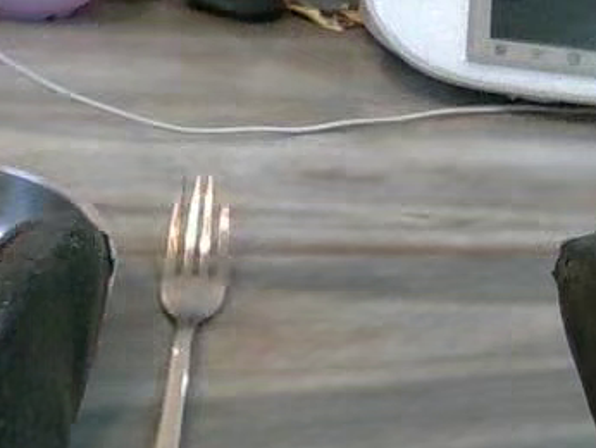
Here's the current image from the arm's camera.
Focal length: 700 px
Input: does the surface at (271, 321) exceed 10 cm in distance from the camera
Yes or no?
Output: yes
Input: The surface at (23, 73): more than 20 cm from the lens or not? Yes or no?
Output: yes
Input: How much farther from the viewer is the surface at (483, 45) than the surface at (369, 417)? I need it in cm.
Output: ~25.5 cm
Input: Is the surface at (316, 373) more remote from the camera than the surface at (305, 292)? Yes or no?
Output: no
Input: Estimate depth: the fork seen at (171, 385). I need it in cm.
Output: ~21.2 cm
